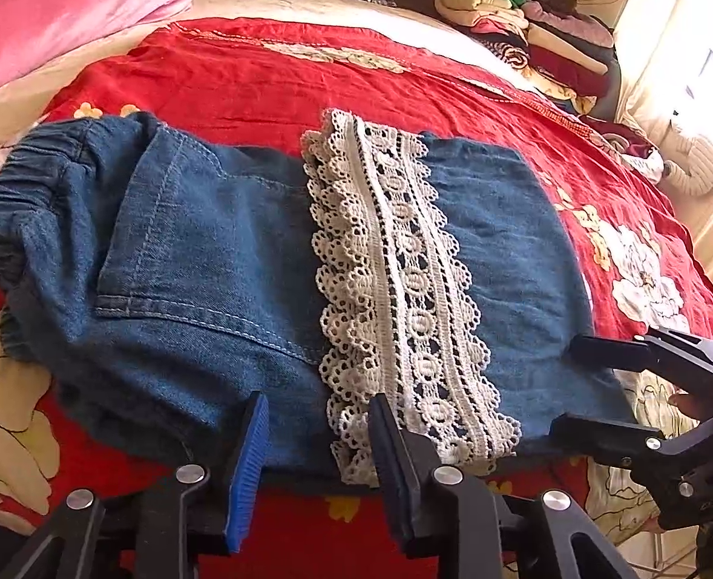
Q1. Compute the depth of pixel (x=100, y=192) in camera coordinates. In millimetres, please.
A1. about 119 millimetres

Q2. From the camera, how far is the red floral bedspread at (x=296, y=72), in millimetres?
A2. about 326 millimetres

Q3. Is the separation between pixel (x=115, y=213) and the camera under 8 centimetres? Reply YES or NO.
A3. NO

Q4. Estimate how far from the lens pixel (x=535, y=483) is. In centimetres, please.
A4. about 15.3 centimetres

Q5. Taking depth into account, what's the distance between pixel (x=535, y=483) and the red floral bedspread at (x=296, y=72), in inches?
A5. about 15.3 inches

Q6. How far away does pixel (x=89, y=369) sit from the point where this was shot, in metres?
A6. about 0.096 metres

